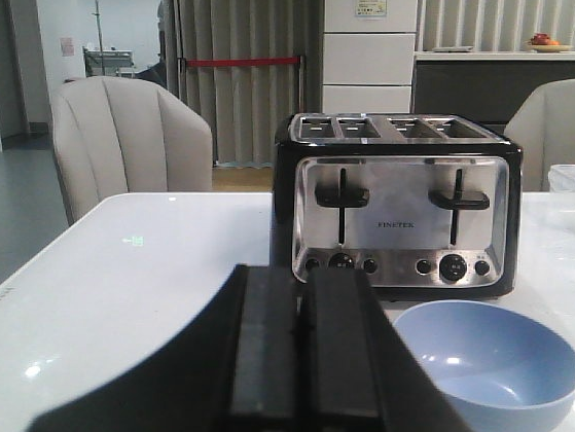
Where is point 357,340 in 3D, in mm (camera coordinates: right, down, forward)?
(12, 22, 89)

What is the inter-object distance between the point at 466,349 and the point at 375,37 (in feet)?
10.39

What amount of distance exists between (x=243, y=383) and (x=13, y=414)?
390mm

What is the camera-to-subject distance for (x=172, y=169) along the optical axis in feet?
5.44

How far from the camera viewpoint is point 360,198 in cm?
49.7

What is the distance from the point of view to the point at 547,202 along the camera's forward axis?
2.869 feet

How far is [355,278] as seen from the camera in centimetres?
11.1

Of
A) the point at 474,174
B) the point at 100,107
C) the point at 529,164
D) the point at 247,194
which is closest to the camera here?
the point at 474,174

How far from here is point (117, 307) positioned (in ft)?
1.78

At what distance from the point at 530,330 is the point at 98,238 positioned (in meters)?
0.57

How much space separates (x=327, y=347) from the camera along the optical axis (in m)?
0.09

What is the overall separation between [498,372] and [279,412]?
0.40m

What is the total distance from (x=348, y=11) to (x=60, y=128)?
244.2cm

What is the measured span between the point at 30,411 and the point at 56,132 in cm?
105.9

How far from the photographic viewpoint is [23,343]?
1.584 feet

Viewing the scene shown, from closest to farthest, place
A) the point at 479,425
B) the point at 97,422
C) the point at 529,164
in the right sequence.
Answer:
the point at 97,422 → the point at 479,425 → the point at 529,164

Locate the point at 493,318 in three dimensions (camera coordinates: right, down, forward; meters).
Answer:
(0.173, 0.086, 0.427)

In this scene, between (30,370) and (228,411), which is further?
(30,370)

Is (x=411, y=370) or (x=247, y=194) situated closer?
(x=411, y=370)

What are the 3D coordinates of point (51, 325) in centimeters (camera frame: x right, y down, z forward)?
(-23.0, 10.7, 51.1)

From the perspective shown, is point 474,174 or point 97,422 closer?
point 97,422

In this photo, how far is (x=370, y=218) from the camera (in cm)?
51.4

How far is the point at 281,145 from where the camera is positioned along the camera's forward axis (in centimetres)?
51.3
